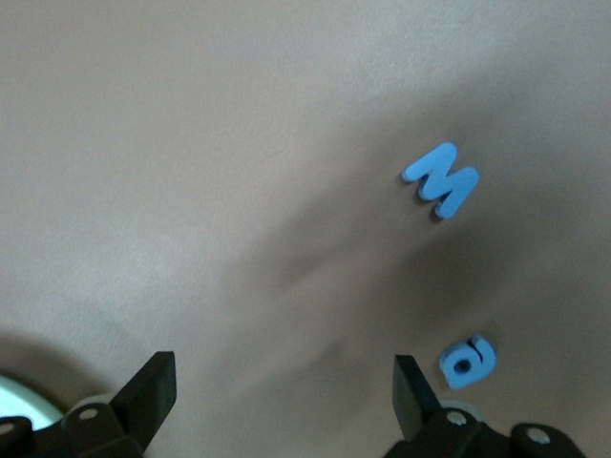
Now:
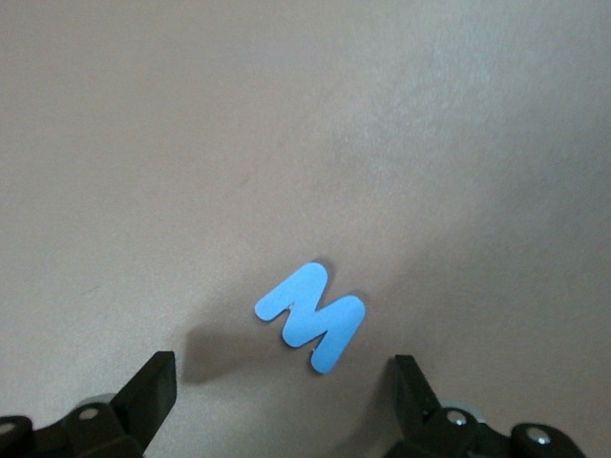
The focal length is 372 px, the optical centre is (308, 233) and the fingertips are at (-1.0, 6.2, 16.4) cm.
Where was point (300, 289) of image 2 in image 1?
[437, 160]
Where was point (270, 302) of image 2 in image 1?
[415, 170]
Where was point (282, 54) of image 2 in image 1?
out of view
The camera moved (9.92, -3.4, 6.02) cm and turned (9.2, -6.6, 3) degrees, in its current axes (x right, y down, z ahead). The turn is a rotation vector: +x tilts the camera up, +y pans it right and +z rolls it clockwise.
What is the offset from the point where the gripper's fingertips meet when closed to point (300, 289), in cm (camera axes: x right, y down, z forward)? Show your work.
In image 1: (437, 160)
Lens distortion: small
With the camera's turn undone = (437, 160) rotated by (-9.2, 6.6, -3) degrees = (481, 211)
Parallax in x = 481 - 300 = 181 px
Pixels from centre = 481 - 308 = 173 px
Depth = (focal length * move right - pixels from centre * move ahead) / parallax = (372 * 9.92 - 173 * 6.02) / 181 = (3690.24 - 1041.46) / 181 = 2648.78 / 181 = 14.6 cm
Right of the camera = (x - centre x) * depth / focal length = (300 - 308) * 14.6 / 372 = -0.3 cm
Down from the camera = (y - centre y) * depth / focal length = (289 - 233) * 14.6 / 372 = 2.2 cm
From the fingertips = (right, down, depth) - fingertips = (-0.3, 2.2, 14.6) - (-1.0, 6.2, 16.4) = (0.7, -4.0, -1.8) cm
Between the fingers? no
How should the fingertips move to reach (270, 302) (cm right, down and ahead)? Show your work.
In image 1: (415, 170)
Lens distortion: small
With the camera's turn undone = (415, 170) rotated by (-9.2, 6.6, -3) degrees = (459, 222)
Parallax in x = 459 - 270 = 189 px
Pixels from centre = 459 - 308 = 151 px
Depth = (focal length * move right - pixels from centre * move ahead) / parallax = (372 * 9.92 - 151 * 6.02) / 189 = (3690.24 - 909.02) / 189 = 2781.22 / 189 = 14.7 cm
Right of the camera = (x - centre x) * depth / focal length = (270 - 308) * 14.7 / 372 = -1.5 cm
Down from the camera = (y - centre y) * depth / focal length = (302 - 233) * 14.7 / 372 = 2.7 cm
From the fingertips = (right, down, depth) - fingertips = (-1.5, 2.7, 14.7) - (-1.0, 6.2, 16.4) = (-0.5, -3.5, -1.7) cm
Between the fingers? no
